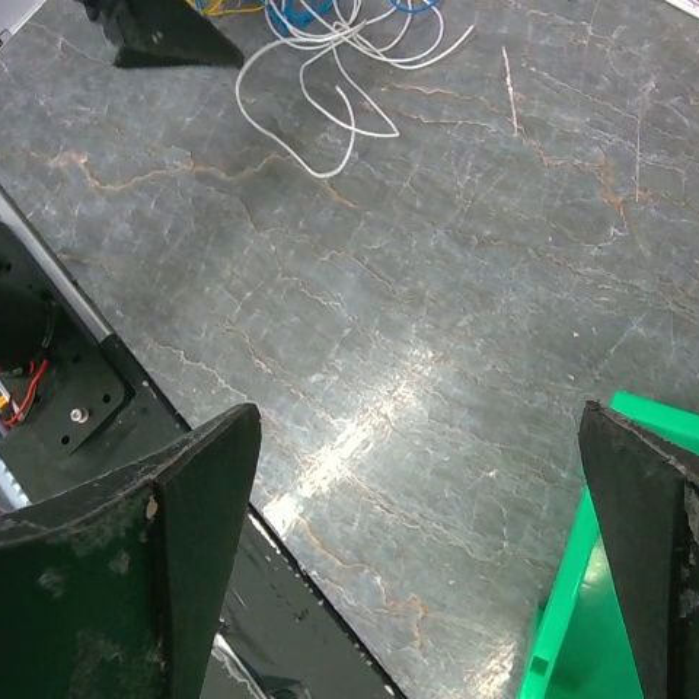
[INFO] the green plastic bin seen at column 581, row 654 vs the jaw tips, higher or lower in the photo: Lower.
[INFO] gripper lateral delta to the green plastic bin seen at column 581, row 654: Right by 8.6 centimetres.
